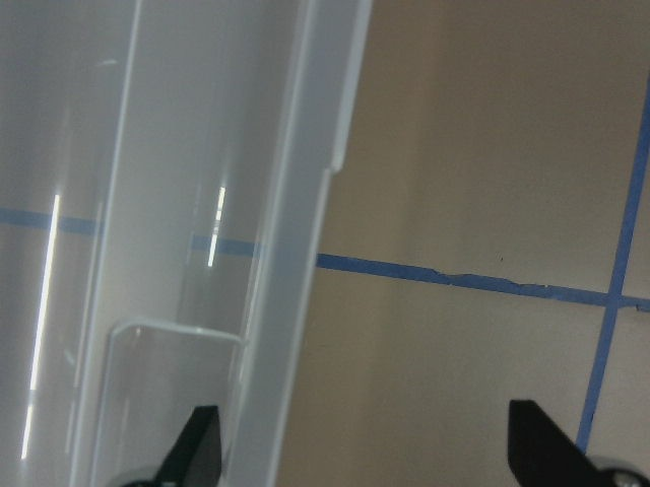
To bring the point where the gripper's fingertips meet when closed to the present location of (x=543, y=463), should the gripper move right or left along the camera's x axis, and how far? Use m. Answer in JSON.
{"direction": "right", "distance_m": 0.045}

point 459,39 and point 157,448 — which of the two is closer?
point 459,39

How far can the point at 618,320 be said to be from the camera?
343 mm

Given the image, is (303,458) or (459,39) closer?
(459,39)

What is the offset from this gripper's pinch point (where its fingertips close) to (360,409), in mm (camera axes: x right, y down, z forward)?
(10, 62, 180)

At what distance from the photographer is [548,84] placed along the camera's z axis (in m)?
0.320

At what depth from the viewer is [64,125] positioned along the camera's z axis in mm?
304

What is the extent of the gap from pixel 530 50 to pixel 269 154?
190mm

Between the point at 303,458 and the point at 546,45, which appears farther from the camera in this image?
the point at 303,458

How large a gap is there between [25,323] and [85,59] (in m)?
0.181

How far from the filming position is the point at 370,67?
311 mm

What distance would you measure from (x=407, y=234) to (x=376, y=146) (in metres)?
0.064

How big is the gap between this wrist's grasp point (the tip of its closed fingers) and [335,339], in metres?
0.173

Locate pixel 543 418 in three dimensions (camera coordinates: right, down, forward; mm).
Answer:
(60, 50, 131)

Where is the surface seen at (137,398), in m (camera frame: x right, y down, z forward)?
(-0.136, 0.111, 0.329)

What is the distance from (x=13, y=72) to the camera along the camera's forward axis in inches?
11.75

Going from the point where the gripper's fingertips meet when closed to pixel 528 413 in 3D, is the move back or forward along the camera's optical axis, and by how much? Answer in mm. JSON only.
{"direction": "back", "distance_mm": 25}

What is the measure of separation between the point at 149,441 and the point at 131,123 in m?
0.222

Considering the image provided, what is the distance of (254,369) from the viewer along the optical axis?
1.087ft

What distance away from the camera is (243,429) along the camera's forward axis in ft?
1.102

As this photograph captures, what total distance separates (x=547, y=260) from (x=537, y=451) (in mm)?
234

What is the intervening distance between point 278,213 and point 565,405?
25.4 centimetres

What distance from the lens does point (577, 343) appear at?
1.125 ft

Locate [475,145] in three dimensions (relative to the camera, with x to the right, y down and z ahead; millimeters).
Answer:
(99, -65, 322)

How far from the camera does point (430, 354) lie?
1.107 feet
